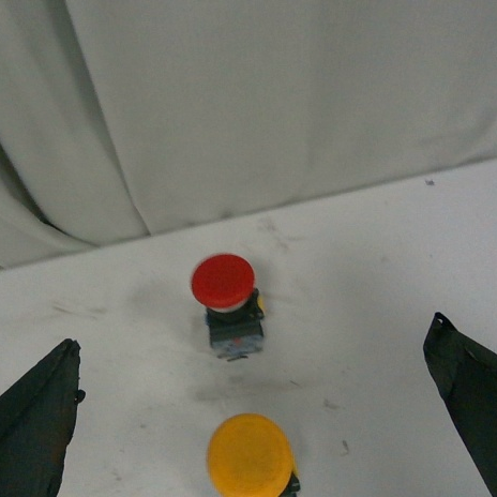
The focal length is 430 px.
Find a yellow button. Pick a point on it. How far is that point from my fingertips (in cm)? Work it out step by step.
Where the fingertips would meet: pixel (235, 340), depth: about 10.0 cm
Yellow button: pixel (251, 452), depth: about 18.7 cm
Forward = object depth - fingertip depth = 18.7 - 10.0 = 8.7 cm
Right of the fingertips: about 1.4 cm
Down from the fingertips: about 6.9 cm
Straight-line distance = sqrt(forward^2 + right^2 + down^2) = sqrt(8.7^2 + 1.4^2 + 6.9^2) = 11.2 cm
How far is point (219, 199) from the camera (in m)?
0.348
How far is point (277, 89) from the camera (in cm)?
26.5
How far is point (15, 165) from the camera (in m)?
0.278
